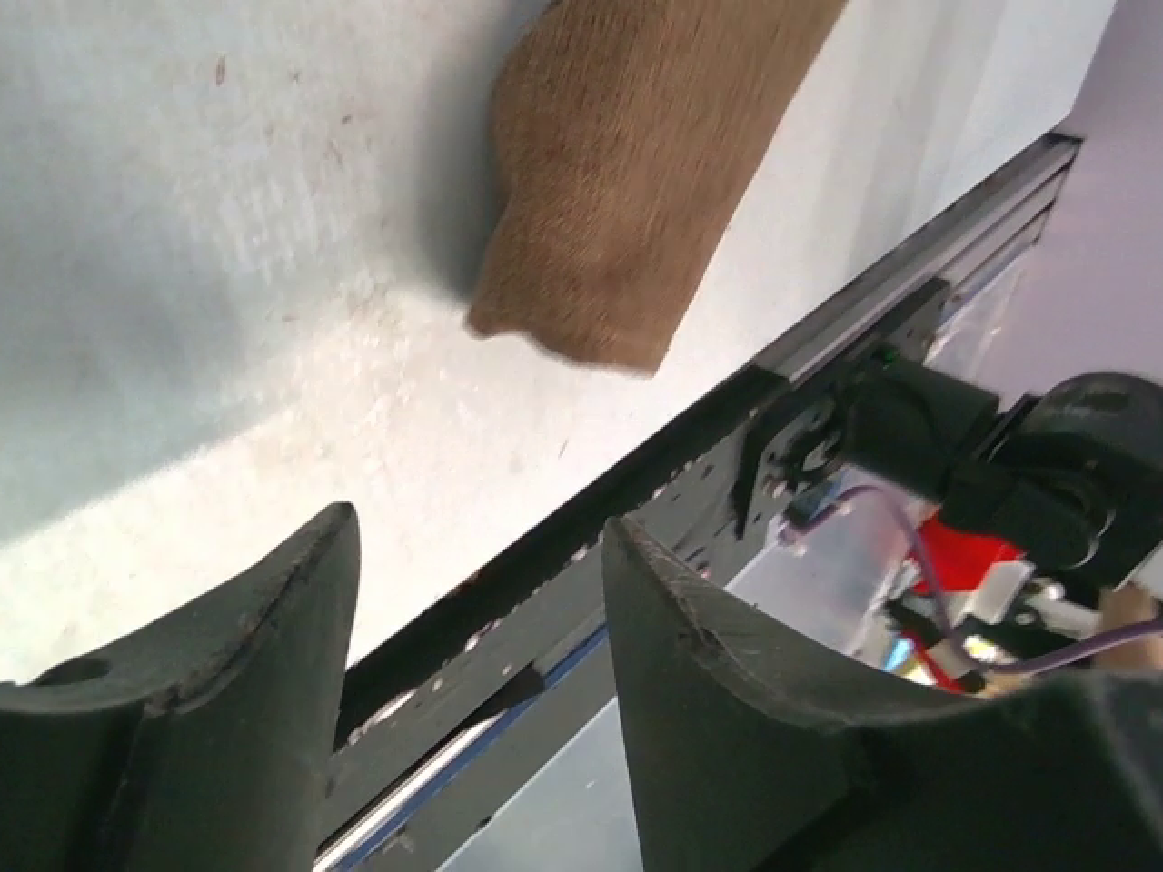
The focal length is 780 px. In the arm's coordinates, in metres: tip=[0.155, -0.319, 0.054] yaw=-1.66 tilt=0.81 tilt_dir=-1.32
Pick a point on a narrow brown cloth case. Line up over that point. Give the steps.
Narrow brown cloth case: at (647, 86)
Spot straight below the gripper: (333, 429)
Error right in the picture ≈ 0.065 m
Error up in the picture ≈ 0.067 m
Picture right, in the arm's axes = (cos(yaw), sin(yaw)) = (cos(-1.66), sin(-1.66)) = (-0.089, -0.996)
Picture up, in the arm's axes = (-sin(yaw), cos(yaw)) = (0.996, -0.089)
Move = error right × picture right + error up × picture up = 0.065 × (-0.089, -0.996) + 0.067 × (0.996, -0.089) = (0.061, -0.071) m
Goal = tip + move = (0.155, -0.319) + (0.061, -0.071) = (0.216, -0.390) m
Length of the move = √(0.061² + (-0.071)²) = 0.094 m
Lined up to begin with (within 0.02 m)? 0.094 ≥ 0.02, so no
